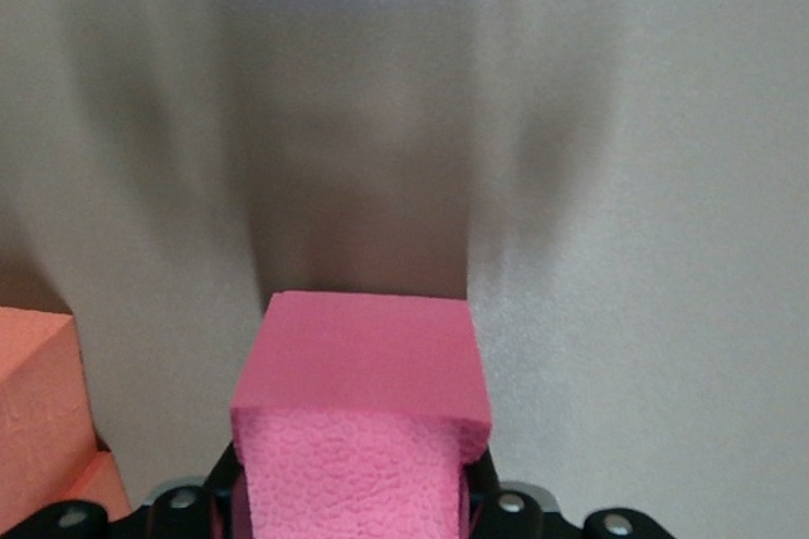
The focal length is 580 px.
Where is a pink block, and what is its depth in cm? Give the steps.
Position in the image: (361, 408)
Edges: (238, 447), (484, 447)
Apparent size = 484 - 238 = 246 px
Real size ~ 5.4 cm
Depth = focal length * real size / apparent size = 580 * 5.4 / 246 = 12.7 cm
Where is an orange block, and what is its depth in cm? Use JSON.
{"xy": [3, 420], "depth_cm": 16.8}
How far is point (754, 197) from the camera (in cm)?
15.8
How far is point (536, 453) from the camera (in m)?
0.202
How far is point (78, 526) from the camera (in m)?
0.104
